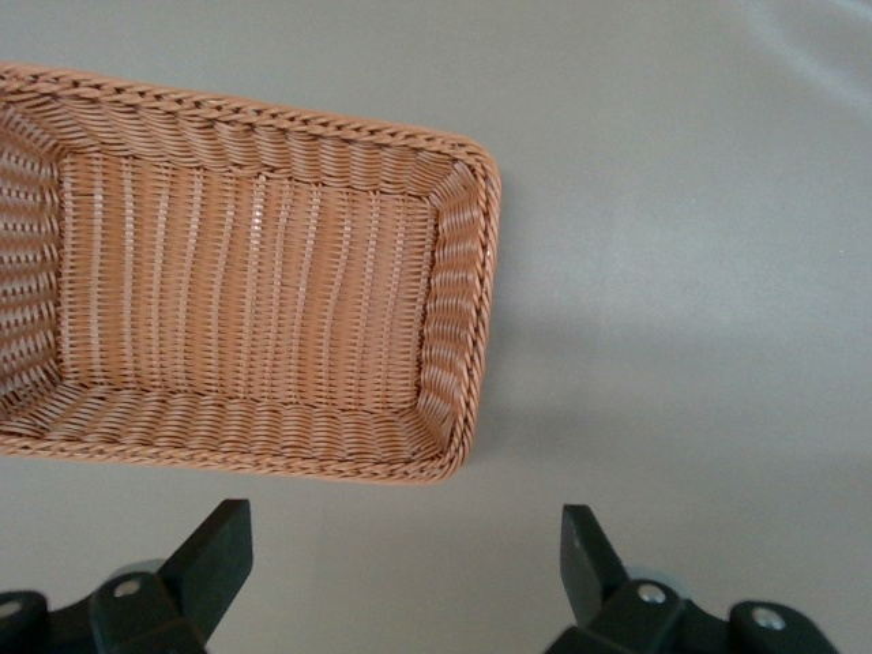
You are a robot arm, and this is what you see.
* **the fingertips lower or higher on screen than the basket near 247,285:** lower
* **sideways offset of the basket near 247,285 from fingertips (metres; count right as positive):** -0.137
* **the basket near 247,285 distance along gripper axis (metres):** 0.244
